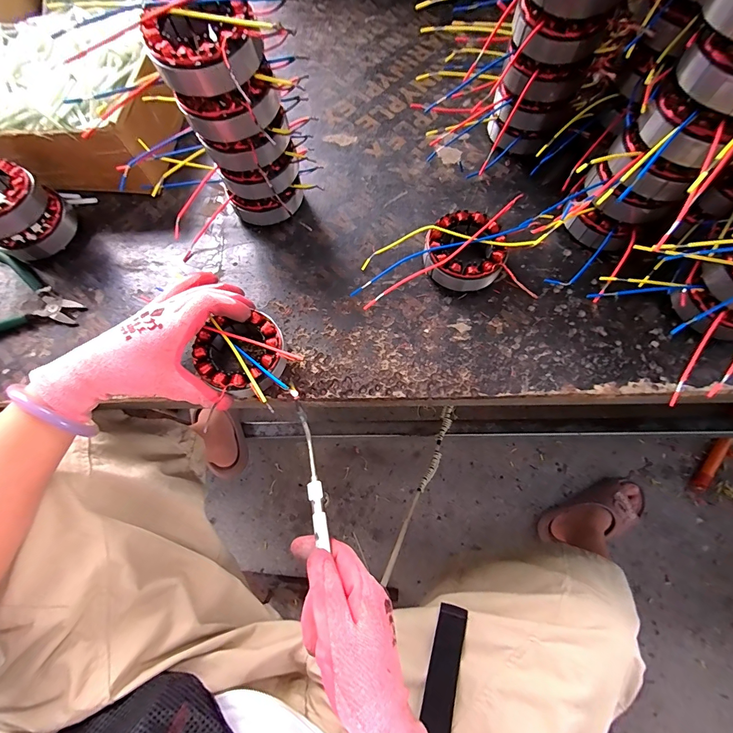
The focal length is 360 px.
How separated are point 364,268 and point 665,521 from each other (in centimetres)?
89.2

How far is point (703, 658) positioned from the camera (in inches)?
28.19

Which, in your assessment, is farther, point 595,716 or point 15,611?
point 595,716

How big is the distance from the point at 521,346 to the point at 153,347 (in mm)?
353

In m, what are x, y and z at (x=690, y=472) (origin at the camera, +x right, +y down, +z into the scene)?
(0.747, 0.245, 0.825)

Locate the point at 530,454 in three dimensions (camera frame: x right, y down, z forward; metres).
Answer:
(0.396, 0.212, 0.862)

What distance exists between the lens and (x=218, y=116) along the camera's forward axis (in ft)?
0.976

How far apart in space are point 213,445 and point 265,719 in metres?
0.450

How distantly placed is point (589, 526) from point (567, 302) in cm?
51.8

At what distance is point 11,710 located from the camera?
293 mm

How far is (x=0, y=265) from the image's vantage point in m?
0.424

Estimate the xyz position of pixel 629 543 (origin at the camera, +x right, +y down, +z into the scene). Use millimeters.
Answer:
(586, 395, 794)

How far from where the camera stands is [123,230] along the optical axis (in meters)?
0.438

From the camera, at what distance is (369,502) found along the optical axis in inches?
33.61

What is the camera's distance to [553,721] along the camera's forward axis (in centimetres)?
35.6

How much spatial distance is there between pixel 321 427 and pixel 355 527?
26.4 centimetres

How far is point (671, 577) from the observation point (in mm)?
763

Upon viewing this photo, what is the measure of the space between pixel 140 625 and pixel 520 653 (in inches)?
15.53

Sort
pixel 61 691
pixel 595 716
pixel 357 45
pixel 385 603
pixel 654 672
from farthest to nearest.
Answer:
1. pixel 654 672
2. pixel 357 45
3. pixel 595 716
4. pixel 61 691
5. pixel 385 603

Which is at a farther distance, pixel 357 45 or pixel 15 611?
pixel 357 45

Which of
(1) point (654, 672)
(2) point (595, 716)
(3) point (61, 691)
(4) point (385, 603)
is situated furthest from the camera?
(1) point (654, 672)

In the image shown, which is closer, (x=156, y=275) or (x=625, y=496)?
(x=156, y=275)

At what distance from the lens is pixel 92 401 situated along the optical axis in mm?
294
